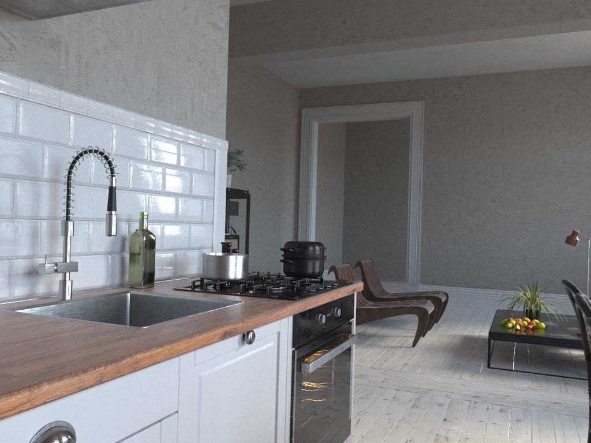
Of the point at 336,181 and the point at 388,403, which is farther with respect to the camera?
the point at 336,181

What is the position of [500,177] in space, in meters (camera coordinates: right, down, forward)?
(2.53, -0.60, 7.06)

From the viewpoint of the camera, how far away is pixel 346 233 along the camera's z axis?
1036 cm

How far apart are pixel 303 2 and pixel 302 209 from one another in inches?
149

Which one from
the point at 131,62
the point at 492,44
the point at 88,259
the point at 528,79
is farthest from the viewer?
the point at 528,79

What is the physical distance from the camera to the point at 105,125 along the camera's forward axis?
183 centimetres

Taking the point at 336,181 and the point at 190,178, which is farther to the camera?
the point at 336,181

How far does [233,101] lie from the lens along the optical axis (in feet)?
21.0

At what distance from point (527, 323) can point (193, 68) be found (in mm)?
3457

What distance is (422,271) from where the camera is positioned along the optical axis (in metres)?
7.44

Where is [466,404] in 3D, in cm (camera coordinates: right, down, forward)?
(95, 116, 325)

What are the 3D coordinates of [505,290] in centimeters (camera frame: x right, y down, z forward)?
(258, 95, 701)

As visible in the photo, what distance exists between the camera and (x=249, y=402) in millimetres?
1420

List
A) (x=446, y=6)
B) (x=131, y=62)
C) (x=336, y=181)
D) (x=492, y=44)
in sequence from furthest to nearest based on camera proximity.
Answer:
(x=336, y=181)
(x=492, y=44)
(x=446, y=6)
(x=131, y=62)

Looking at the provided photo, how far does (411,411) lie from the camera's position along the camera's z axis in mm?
3074

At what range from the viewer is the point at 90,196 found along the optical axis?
1.77 meters

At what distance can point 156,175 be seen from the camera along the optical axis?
2084 millimetres

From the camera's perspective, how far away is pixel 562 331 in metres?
4.17

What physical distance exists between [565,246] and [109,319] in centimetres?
642

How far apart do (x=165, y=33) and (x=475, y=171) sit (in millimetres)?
5772

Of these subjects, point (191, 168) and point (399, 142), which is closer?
point (191, 168)

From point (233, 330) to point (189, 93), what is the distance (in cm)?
142

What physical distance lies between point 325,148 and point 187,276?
24.1 ft
